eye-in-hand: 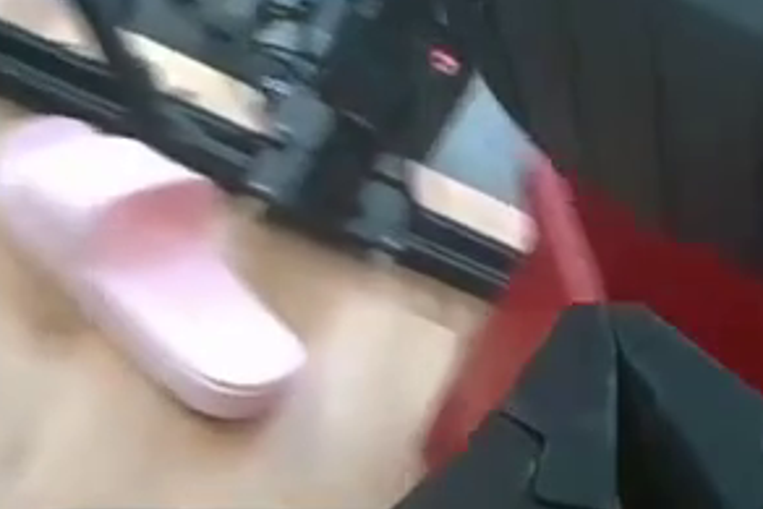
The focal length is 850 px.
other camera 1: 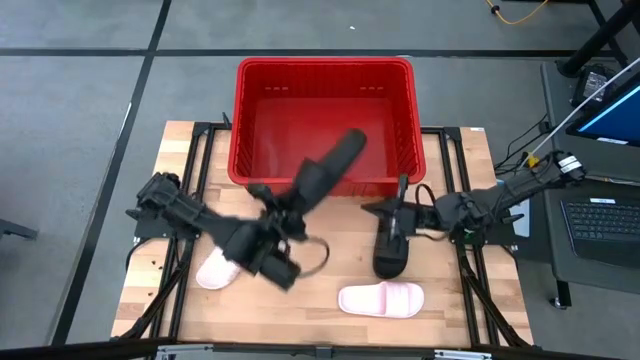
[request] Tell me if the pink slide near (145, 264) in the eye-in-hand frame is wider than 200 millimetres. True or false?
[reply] false
